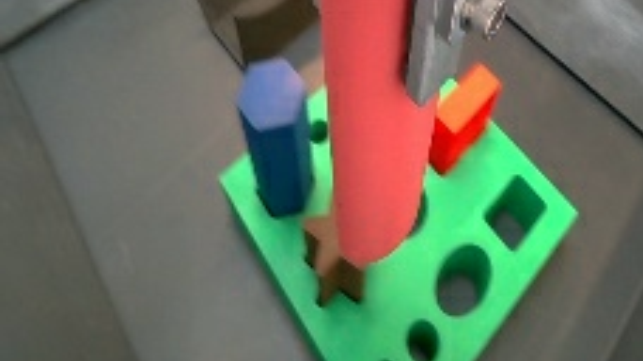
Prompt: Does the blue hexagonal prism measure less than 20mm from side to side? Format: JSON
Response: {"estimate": false}

